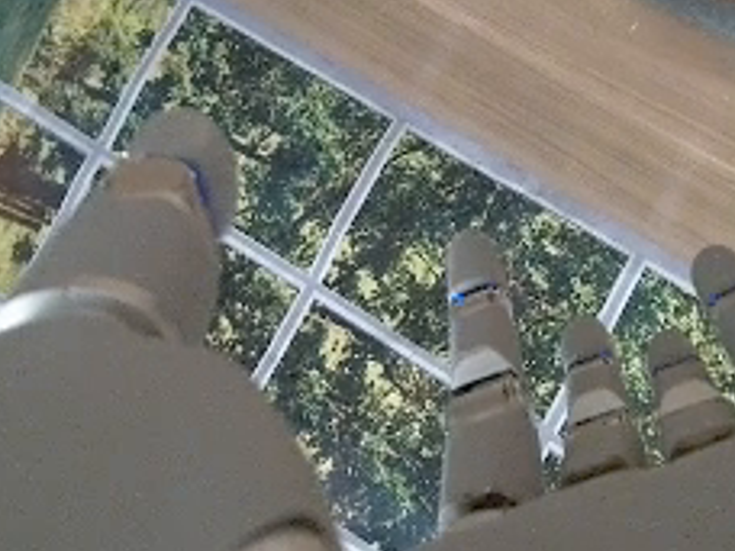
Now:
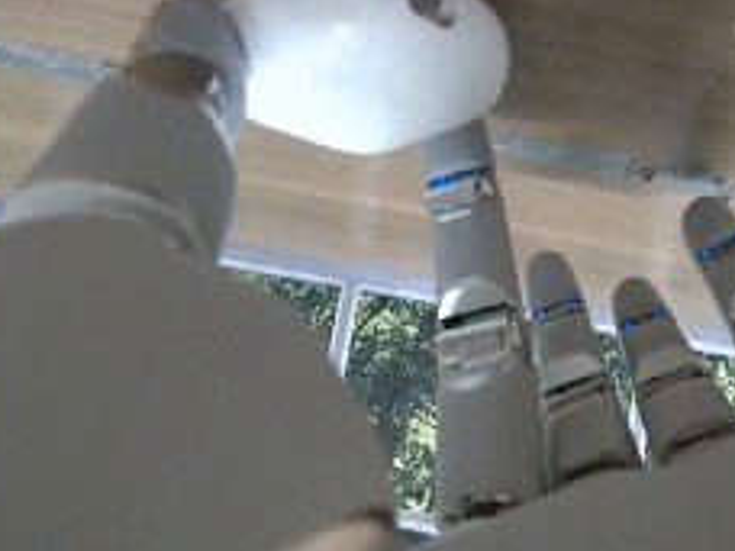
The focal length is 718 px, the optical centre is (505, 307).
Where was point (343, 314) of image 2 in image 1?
[385, 142]
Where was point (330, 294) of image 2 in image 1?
[381, 123]
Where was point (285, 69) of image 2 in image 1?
out of view
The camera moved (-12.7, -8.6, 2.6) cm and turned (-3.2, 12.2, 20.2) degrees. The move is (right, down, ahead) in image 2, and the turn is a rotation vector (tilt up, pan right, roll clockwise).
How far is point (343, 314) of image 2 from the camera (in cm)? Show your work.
In image 1: (385, 142)
Lens distortion: small, but non-square pixels can throw off triangulation
Depth by eye ≈ 45.8 cm
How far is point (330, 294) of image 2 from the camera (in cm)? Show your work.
In image 1: (381, 123)
Lens distortion: small, but non-square pixels can throw off triangulation
Depth by eye ≈ 45.8 cm
